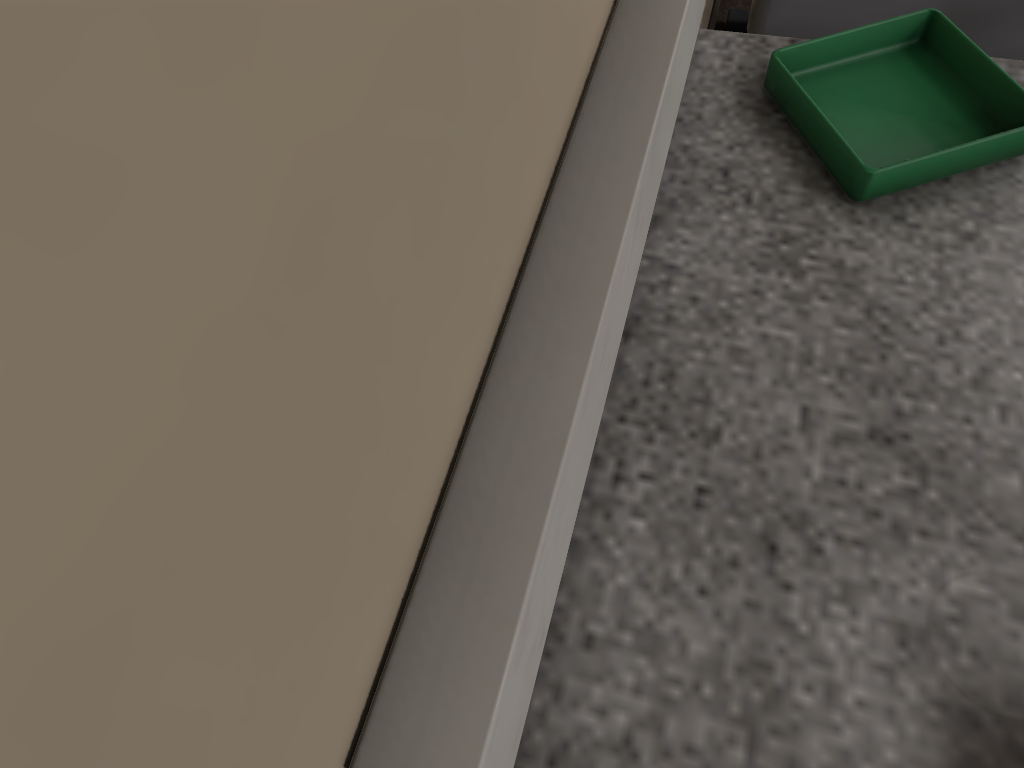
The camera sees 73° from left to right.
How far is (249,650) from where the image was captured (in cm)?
13.2

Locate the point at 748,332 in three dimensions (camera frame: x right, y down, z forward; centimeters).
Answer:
(14.9, -3.3, 43.3)

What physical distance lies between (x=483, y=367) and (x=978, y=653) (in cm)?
28.4

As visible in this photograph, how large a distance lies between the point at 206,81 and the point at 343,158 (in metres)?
0.04

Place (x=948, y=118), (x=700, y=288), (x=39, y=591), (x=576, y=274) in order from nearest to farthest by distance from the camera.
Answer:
1. (x=39, y=591)
2. (x=576, y=274)
3. (x=700, y=288)
4. (x=948, y=118)

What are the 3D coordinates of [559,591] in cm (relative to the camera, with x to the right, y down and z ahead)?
(2.5, 11.0, 36.4)

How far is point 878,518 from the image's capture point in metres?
0.37

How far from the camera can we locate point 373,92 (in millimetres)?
134

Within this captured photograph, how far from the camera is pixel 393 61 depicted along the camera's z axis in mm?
140

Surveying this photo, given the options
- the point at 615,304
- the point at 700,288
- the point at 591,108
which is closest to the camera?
the point at 615,304

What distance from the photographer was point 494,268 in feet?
0.81

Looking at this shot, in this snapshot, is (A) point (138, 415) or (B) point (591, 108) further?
(B) point (591, 108)

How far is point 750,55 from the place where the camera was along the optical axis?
0.56 meters

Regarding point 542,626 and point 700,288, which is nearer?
point 542,626

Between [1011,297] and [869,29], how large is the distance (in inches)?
9.47

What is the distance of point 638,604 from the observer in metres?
0.36

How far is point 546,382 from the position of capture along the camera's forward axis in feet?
0.83

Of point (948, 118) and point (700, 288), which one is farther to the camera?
point (948, 118)

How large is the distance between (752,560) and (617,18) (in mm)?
294

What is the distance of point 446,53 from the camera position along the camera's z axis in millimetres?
165

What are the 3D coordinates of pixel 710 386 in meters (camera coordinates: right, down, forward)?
(0.120, 0.002, 0.416)

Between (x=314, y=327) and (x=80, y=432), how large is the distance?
0.175 ft

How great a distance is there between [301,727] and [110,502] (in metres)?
0.10
